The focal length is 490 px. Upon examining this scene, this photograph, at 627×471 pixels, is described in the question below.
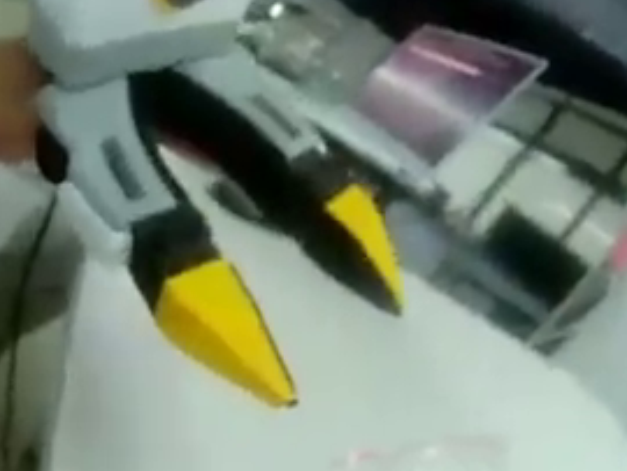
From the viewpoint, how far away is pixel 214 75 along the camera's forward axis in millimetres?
190

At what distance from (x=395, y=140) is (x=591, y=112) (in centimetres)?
397.8

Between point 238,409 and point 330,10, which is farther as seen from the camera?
point 330,10

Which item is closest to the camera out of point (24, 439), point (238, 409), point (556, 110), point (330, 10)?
point (238, 409)

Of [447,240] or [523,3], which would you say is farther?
[447,240]

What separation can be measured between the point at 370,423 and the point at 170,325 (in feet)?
0.631

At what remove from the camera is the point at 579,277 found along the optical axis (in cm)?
270.9

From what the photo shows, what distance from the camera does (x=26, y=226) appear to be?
66.3 cm

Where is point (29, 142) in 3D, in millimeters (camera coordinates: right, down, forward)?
(-122, -44, 184)

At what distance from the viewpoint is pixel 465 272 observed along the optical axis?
93.84 inches

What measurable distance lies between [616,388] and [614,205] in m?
1.698

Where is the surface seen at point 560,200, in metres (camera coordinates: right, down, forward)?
(2.050, -0.349, 3.765)

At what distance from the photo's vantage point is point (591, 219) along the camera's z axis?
3.474 m

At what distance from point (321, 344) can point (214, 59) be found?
222mm

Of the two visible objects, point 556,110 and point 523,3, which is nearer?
point 523,3

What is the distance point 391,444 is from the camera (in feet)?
0.919

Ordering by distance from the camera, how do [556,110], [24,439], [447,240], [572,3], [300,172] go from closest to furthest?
[300,172]
[572,3]
[24,439]
[447,240]
[556,110]

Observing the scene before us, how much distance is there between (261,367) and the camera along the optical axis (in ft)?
0.447

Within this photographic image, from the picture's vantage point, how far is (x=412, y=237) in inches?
96.42

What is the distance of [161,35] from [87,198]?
0.062m

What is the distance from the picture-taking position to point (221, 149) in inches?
7.67

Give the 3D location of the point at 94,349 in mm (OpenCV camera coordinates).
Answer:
(-100, 48, 204)
